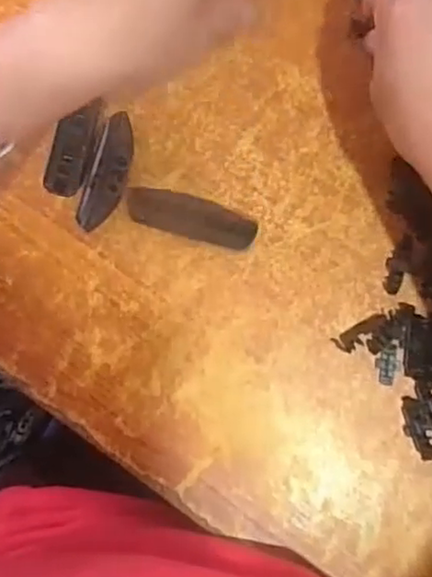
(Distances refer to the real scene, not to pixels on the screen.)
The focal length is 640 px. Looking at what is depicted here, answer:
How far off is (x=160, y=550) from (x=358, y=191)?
0.231m

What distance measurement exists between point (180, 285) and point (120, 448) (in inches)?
3.92

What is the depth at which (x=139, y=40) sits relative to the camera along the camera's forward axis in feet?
0.902

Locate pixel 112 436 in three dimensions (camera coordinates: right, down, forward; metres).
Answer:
(-0.060, 0.085, 0.369)

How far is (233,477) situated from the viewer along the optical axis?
0.370m

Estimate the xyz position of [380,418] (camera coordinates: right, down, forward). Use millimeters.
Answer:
(92, 73, 378)

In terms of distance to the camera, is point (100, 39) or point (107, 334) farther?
point (107, 334)

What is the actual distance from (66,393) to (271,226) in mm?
154

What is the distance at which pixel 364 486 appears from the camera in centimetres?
37.5

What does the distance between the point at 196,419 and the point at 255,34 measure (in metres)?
0.236

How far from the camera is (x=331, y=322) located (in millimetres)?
382

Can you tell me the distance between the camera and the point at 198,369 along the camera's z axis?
1.233 feet

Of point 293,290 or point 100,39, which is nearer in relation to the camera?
point 100,39

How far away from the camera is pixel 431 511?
1.233 ft

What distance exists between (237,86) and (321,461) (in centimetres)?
22.6

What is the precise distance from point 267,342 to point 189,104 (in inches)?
5.94

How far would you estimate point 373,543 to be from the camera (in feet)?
1.221

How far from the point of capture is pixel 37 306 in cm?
37.3

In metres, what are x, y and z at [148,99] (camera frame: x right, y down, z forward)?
(-0.042, -0.115, 0.386)

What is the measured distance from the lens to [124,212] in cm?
37.9

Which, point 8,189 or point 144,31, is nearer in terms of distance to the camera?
point 144,31
